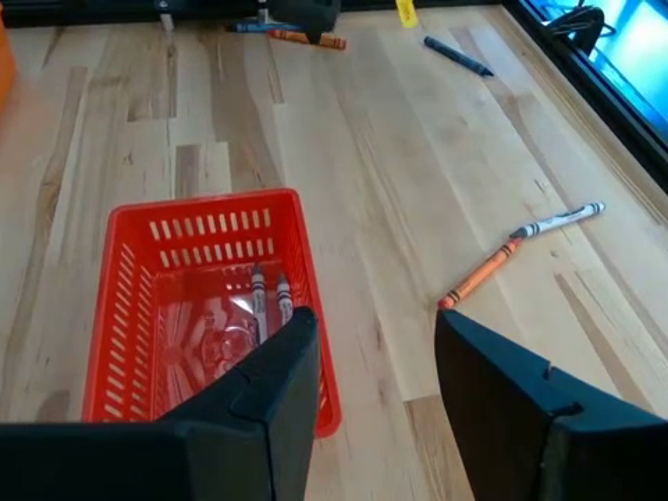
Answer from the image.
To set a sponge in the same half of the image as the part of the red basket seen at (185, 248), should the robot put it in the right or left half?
left
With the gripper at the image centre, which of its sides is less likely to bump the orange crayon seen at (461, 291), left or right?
left
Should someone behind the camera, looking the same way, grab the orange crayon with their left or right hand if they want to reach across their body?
left
